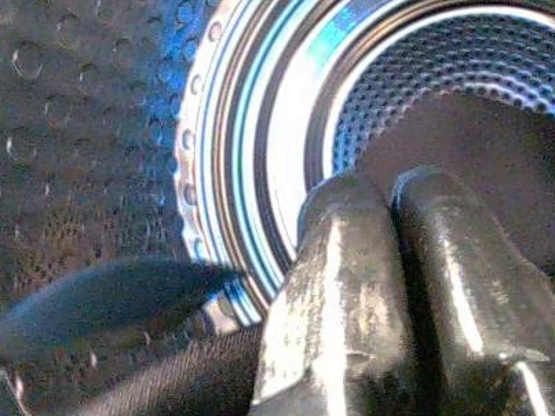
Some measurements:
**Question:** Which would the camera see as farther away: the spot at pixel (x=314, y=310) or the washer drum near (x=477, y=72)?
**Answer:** The washer drum near (x=477, y=72), it's more distant.

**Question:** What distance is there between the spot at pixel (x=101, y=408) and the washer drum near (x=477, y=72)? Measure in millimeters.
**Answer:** Somewhere around 540 mm.

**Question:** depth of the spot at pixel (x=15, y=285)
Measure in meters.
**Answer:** Roughly 0.364 m from the viewpoint.

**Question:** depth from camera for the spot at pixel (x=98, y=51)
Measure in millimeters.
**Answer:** Looks like 451 mm.

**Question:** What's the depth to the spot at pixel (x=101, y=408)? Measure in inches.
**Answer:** The depth is 3.0 in.

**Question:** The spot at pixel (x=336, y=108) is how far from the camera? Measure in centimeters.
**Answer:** Approximately 59.1 cm.

